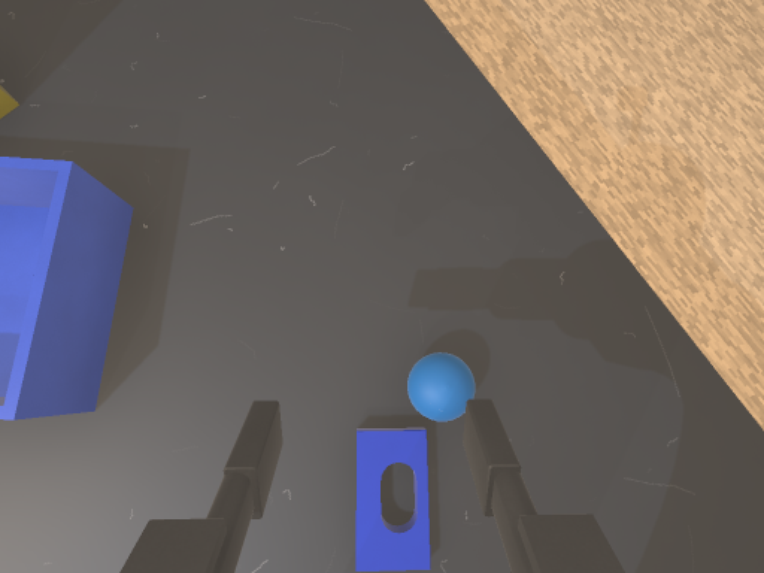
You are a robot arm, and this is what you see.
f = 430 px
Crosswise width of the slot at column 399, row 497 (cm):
2.1 cm
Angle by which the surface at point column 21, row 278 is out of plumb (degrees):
90 deg
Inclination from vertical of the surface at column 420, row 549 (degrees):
90 deg
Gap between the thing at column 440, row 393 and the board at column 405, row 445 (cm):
0.8 cm
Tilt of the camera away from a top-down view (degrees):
13 deg
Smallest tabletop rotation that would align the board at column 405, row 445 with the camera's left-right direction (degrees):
90 deg
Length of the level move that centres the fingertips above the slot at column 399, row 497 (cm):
5.3 cm
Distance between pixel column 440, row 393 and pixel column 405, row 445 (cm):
4.4 cm
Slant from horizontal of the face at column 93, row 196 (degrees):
90 deg
